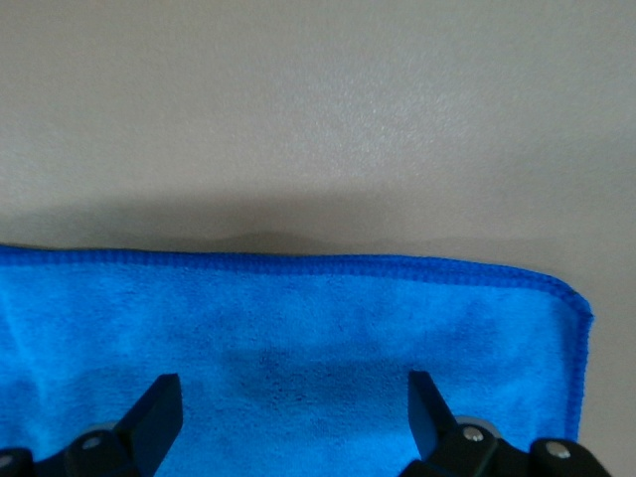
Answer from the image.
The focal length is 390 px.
- Guess how far the cloth at 299,369 is from the lens.
- It's 167mm away.
- From this vantage point, how far off is the surface at 99,453?
- Around 99mm.
- Tell me how far it is between the surface at 99,453 and the surface at 507,184.
- Around 168mm.
- what is distance of the surface at 116,143 to the camera
- Looks like 152mm.
- What's the depth to the surface at 507,184?
- About 160mm from the camera.
- What's the range from the camera to the surface at 404,152?
- 157mm from the camera.
